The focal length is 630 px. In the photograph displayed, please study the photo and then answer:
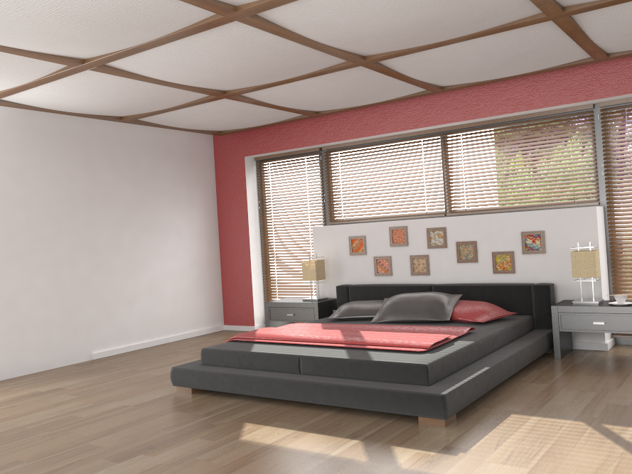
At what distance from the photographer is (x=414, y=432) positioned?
343 centimetres

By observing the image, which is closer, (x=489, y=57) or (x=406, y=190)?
(x=489, y=57)

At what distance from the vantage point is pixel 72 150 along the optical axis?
6.21m

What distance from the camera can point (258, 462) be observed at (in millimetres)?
3107

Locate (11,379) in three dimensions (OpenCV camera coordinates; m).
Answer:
(-2.67, 1.25, 5.53)

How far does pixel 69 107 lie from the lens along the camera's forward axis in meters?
5.45

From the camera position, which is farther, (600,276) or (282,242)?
(282,242)

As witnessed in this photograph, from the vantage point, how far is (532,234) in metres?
5.55

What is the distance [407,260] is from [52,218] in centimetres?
346

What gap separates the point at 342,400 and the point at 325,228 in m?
3.17

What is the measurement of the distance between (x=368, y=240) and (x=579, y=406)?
123 inches

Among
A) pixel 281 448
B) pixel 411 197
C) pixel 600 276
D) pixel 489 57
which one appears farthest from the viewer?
pixel 411 197

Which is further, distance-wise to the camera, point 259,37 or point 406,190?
point 406,190

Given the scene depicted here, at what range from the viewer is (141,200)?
6.89m

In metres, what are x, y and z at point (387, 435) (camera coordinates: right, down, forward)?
(0.38, 1.07, 3.41)

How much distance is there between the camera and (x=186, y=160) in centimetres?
747

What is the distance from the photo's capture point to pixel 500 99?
227 inches

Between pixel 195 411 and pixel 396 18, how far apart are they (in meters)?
2.76

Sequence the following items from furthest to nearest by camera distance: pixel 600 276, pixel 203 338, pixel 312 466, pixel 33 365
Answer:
pixel 203 338 → pixel 33 365 → pixel 600 276 → pixel 312 466

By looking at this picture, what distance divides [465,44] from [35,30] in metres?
2.74

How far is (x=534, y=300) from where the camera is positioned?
17.7 ft

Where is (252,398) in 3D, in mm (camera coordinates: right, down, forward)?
(-443, 1117, 4381)

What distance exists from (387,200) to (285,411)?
322 centimetres
